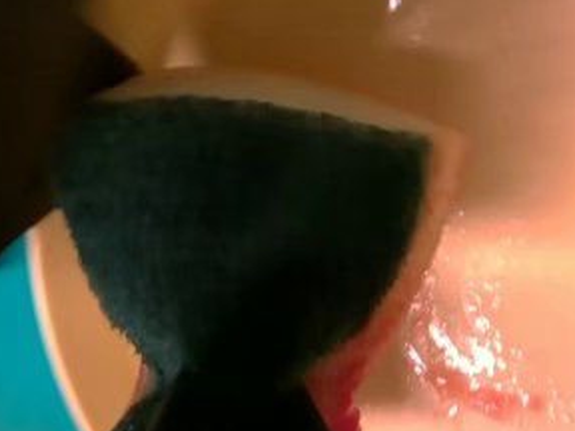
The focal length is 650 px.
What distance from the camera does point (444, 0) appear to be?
0.108 m

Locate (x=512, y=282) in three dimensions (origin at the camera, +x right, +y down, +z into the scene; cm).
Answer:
(4.1, 1.2, 12.3)

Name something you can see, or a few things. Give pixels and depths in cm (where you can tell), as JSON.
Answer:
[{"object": "sponge", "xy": [242, 218], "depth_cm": 8.3}, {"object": "red smears", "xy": [480, 388]}]

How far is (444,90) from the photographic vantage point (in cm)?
11.2

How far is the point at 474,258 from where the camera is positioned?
12.2cm

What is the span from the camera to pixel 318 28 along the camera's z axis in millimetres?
116

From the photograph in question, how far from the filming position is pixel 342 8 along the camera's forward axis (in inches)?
4.49

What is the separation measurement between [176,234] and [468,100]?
0.188ft

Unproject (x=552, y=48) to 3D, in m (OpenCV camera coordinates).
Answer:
(0.042, -0.027, 0.105)

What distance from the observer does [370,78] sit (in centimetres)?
11.6

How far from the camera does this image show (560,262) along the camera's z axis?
119 mm

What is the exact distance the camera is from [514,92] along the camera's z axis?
0.357 feet

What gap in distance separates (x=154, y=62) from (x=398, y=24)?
44mm
